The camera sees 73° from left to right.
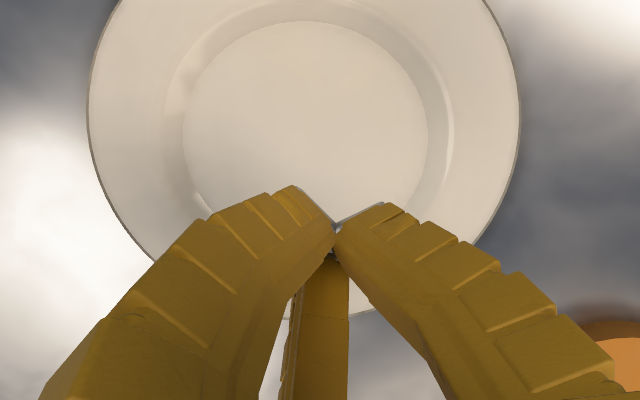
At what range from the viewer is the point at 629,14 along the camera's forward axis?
17.1 cm

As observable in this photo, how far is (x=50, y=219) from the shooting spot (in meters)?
0.211

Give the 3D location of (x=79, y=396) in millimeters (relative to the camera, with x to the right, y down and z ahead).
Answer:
(-25, 20, 44)

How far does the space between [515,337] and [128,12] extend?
0.160 meters

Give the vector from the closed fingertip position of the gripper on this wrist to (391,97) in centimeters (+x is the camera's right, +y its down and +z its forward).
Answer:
(2.7, -5.7, 4.5)

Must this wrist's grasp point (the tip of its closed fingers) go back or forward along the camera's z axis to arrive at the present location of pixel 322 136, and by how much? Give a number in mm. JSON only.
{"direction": "forward", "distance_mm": 53}

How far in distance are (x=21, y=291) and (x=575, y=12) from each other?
0.971ft

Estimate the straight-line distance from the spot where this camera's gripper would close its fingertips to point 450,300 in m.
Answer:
0.054

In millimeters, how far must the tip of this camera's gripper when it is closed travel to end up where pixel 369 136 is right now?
70

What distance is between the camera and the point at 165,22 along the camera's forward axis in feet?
0.519

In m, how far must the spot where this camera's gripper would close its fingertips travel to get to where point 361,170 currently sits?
0.068

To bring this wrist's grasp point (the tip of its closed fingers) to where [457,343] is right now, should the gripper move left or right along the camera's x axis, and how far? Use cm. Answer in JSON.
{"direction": "right", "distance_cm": 2.2}

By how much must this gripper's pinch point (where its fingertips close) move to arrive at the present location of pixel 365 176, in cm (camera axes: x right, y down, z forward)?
(1.8, -2.5, 6.2)

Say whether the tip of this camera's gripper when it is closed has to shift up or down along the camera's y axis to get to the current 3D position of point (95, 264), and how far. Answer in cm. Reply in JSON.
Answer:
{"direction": "down", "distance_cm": 2.0}

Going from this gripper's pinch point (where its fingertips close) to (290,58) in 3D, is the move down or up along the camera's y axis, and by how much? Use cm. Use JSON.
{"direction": "up", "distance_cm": 7.0}

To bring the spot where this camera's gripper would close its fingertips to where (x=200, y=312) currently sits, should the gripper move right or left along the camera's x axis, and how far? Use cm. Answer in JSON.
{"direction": "left", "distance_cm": 2.1}

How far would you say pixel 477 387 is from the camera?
71 millimetres

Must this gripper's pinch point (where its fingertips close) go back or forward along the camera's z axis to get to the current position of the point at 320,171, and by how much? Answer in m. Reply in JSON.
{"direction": "forward", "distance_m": 0.060}

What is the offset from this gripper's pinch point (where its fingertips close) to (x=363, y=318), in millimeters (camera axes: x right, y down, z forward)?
(22, 53, 108)

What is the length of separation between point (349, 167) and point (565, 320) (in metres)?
0.129
